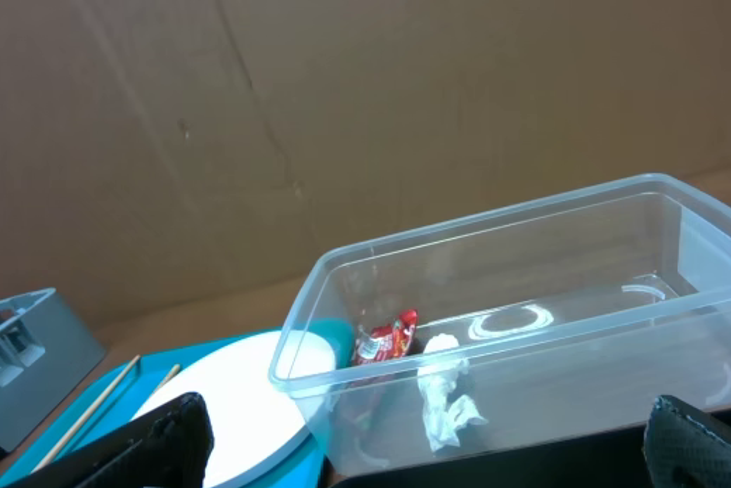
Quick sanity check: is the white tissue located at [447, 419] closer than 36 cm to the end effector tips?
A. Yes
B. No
A
